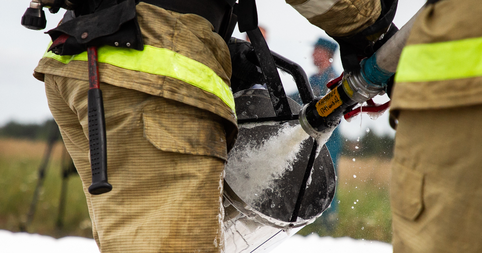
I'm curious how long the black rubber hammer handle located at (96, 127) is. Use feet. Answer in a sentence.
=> The estimated length of the black rubber hammer handle located at (96, 127) is 1.1ft.
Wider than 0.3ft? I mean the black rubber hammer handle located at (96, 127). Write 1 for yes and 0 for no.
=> 0
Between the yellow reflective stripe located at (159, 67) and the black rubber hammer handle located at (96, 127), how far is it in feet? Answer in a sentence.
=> A string stretched from the black rubber hammer handle located at (96, 127) to the yellow reflective stripe located at (159, 67) would measure 0.7ft.
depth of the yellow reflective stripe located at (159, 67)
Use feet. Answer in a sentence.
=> The yellow reflective stripe located at (159, 67) has a depth from the camera of 4.7ft.
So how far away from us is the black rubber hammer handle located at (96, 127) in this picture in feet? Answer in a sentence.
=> The black rubber hammer handle located at (96, 127) lies at roughly 4.6ft from the camera.
